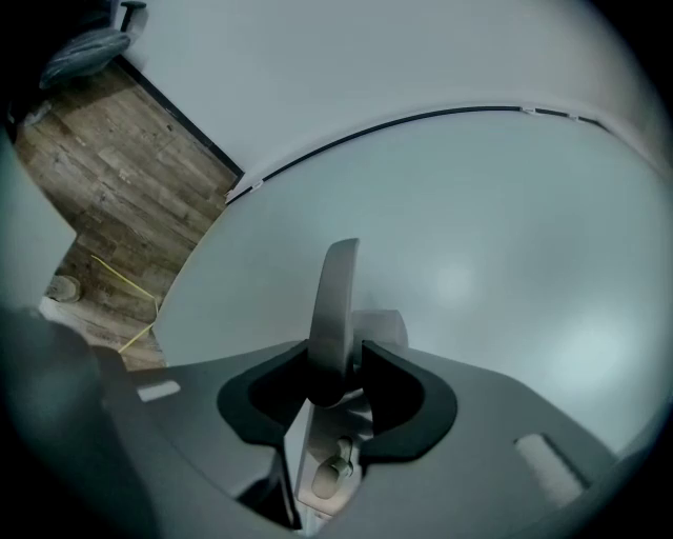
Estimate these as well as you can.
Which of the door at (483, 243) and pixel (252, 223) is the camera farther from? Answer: pixel (252, 223)
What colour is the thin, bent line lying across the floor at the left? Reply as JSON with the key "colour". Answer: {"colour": "yellow"}
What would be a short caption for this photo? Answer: Gripper at a lever handle
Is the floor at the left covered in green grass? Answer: No, the floor has a wood-plank look.
